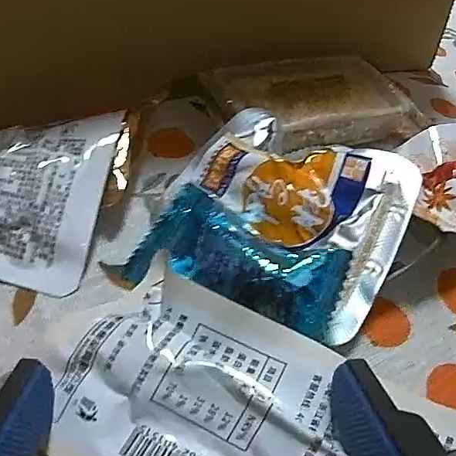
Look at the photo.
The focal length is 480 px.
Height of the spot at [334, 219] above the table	2 cm.
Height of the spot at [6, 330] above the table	0 cm.
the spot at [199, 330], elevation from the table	2 cm.
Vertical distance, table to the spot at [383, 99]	2 cm.
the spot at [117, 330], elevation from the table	2 cm.
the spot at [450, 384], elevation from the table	0 cm.
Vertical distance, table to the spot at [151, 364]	2 cm.
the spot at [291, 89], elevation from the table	2 cm.
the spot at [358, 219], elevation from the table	2 cm.
